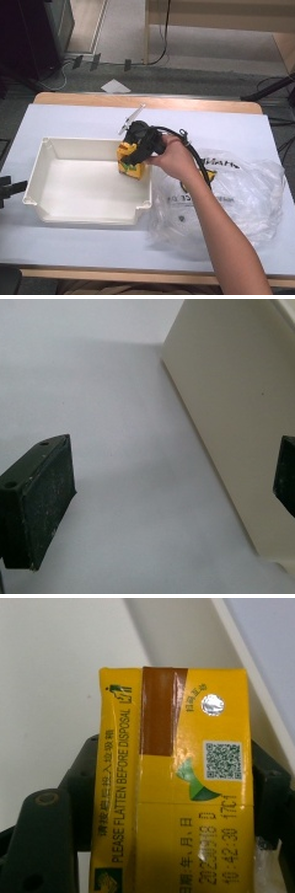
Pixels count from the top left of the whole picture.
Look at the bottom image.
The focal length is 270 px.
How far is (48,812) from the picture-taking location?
0.065 metres

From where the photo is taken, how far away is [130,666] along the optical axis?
18.8 cm

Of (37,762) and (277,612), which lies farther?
(277,612)

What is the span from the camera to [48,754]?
173 millimetres

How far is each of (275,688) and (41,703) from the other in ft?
0.537

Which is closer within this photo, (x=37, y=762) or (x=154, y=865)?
(x=154, y=865)

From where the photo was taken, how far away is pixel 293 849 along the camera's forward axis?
0.069 m

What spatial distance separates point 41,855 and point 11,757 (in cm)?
13.8

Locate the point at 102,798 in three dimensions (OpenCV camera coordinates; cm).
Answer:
(-1.1, 1.4, 6.8)

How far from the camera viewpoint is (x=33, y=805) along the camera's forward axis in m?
0.068

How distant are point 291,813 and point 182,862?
0.110 feet

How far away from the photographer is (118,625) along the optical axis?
0.640ft

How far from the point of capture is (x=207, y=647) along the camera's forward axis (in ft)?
0.616

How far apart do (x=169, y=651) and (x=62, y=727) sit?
0.296 ft

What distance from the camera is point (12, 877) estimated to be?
48mm

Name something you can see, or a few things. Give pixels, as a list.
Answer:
- carton (175, 782)

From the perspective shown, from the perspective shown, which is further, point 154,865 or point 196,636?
point 196,636

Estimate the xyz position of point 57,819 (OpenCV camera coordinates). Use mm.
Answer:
(-21, 17, 63)
